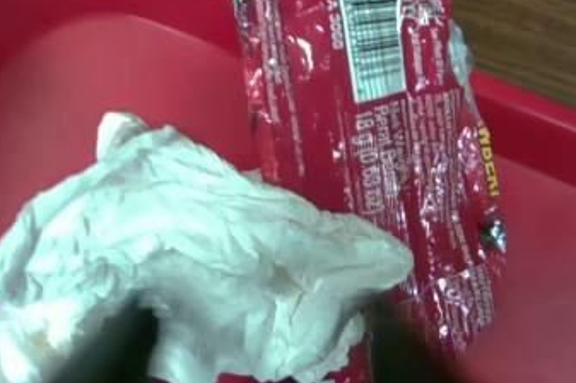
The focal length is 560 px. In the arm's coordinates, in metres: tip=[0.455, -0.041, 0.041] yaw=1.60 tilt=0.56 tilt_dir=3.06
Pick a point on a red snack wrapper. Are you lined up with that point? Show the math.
Red snack wrapper: pixel (366, 120)
Where the gripper would land: (258, 313)
Gap right in the image: about 0.023 m
Gap up in the image: about 0.035 m
Image right, in the arm's axes = (cos(yaw), sin(yaw)) = (cos(1.60), sin(1.60)) = (-0.029, 1.000)
Image up, in the arm's axes = (-sin(yaw), cos(yaw)) = (-1.000, -0.029)
Move = gap right * image right + gap up * image up = 0.023 * (-0.029, 1.000) + 0.035 * (-1.000, -0.029) = (-0.036, 0.022) m
Target = tip + move = (0.455, -0.041) + (-0.036, 0.022) = (0.419, -0.019) m
Distance to move = sqrt((-0.036)^2 + 0.022^2) = 0.042 m
Lined up (within 0.02 m)? 0.042 >= 0.02, so no
